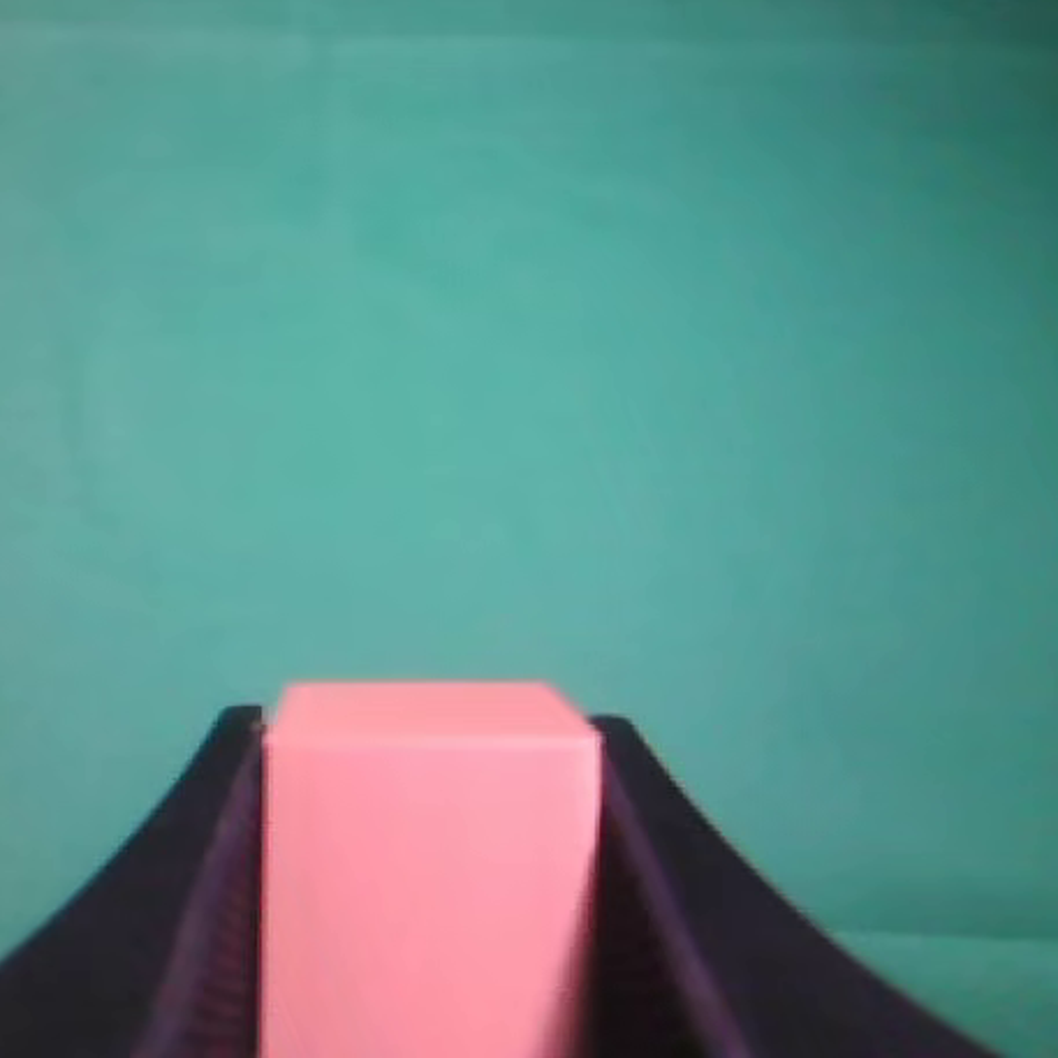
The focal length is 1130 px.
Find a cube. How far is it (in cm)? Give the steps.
Position in the image: (434, 809)
Opposite edges: (265, 870), (593, 870)
Apparent size = 593 - 265 = 328 px
True size ~ 2.8 cm
Distance from the camera = focal length * true size / apparent size = 1130 * 2.8 / 328 = 9.6 cm
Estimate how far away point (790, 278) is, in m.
0.40
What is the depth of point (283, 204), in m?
0.42
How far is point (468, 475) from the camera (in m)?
0.38
